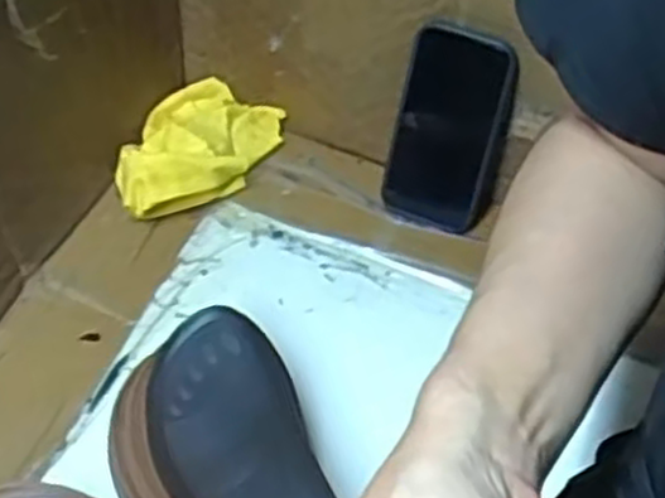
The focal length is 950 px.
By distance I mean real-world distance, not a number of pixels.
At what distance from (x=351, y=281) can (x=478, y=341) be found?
0.423 meters

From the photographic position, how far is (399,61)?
0.746 metres

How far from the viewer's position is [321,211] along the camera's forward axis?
2.630 ft

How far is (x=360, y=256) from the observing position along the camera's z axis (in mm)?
771

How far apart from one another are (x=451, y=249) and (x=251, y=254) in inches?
6.37

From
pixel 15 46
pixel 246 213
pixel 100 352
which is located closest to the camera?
pixel 15 46

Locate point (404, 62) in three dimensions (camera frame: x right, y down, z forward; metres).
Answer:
(0.057, -0.147, 0.746)

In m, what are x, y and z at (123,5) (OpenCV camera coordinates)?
(-0.163, -0.189, 0.736)

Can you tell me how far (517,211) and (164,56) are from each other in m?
0.495

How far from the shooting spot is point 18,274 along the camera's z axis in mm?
748

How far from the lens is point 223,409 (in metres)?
0.630

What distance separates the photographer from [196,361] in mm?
661

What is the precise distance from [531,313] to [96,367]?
44.8 centimetres

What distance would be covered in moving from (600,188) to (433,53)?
0.342 m

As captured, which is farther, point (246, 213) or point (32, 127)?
point (246, 213)

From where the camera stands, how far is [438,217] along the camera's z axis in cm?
78.4

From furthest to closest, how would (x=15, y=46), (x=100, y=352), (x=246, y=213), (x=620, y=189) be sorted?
1. (x=246, y=213)
2. (x=100, y=352)
3. (x=15, y=46)
4. (x=620, y=189)

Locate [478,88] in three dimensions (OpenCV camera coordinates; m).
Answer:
(0.112, -0.123, 0.724)

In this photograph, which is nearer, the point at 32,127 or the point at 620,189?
the point at 620,189

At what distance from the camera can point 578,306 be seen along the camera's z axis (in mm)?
362

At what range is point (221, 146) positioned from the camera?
0.800m

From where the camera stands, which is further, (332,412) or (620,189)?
(332,412)

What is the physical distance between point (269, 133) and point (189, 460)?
0.330 meters
